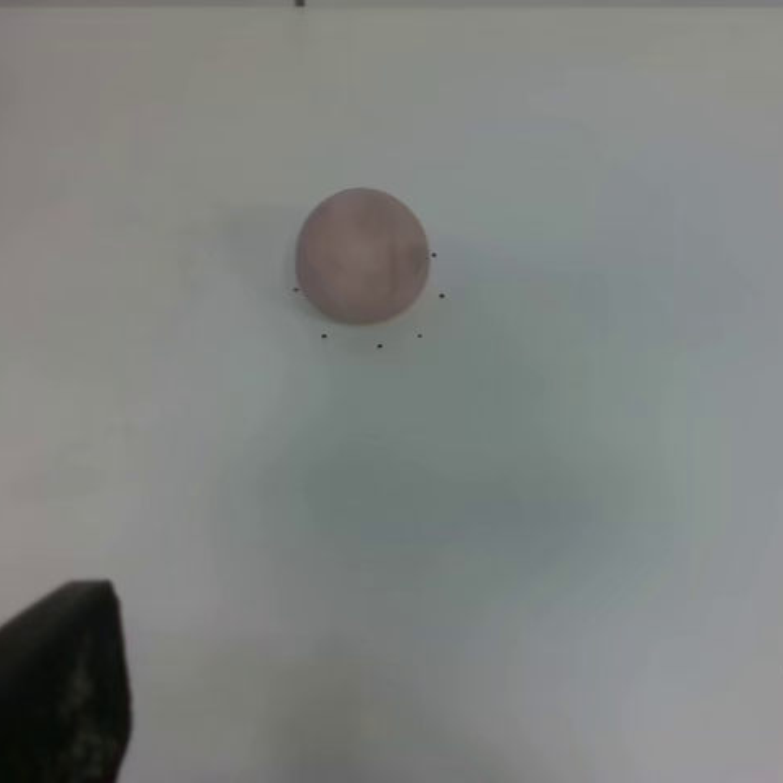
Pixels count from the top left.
Query: the peach how wide
I need it in centimetres. Digits only.
Result: 7
